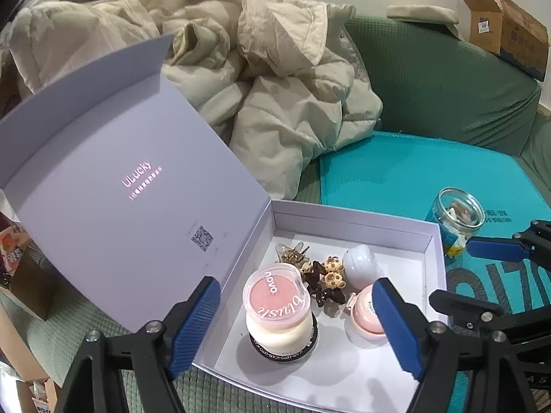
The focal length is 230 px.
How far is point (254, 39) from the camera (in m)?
0.29
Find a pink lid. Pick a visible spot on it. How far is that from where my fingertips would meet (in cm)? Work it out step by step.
Where the fingertips would meet: at (296, 275), depth: about 13.1 cm
Pink lid: at (275, 294), depth: about 16.7 cm
Forward = object depth - fingertip depth = 16.7 - 13.1 = 3.6 cm
Right of the fingertips: about -1.6 cm
Down from the fingertips: about 2.4 cm
Distance = sqrt(forward^2 + right^2 + down^2) = sqrt(3.6^2 + (-1.6)^2 + 2.4^2) = 4.6 cm
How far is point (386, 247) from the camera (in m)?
0.29
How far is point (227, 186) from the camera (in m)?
0.25
